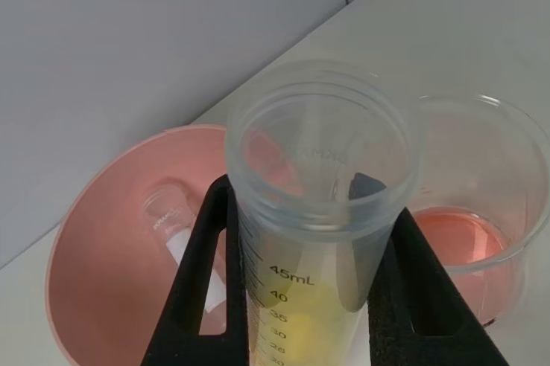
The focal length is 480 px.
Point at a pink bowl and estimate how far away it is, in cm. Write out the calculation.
Pixel: (99, 291)
Endpoints: (71, 362), (173, 128)
Span in the image = sqrt((173 - 71)**2 + (362 - 128)**2) = 255 px
Physical span ~ 13.9 cm
Depth = focal length * physical span / span in the image = 480 * 13.9 / 255 = 26.2 cm
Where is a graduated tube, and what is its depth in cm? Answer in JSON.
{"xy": [299, 313], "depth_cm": 10.9}
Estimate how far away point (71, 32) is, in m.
0.29
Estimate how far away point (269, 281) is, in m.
0.10
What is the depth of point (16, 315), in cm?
36.0
